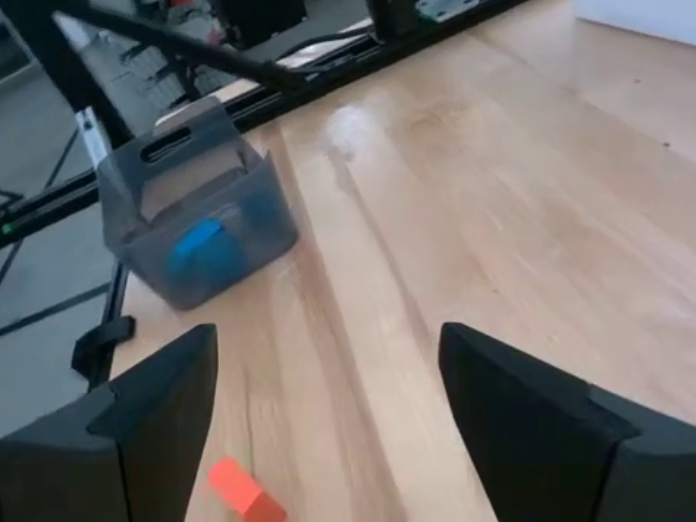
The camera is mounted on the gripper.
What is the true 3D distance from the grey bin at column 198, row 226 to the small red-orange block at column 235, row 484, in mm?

around 175 millimetres

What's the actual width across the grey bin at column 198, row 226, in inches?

around 5.0 inches

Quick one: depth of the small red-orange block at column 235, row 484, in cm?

around 23.4 centimetres

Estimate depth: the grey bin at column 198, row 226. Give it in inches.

around 13.4 inches

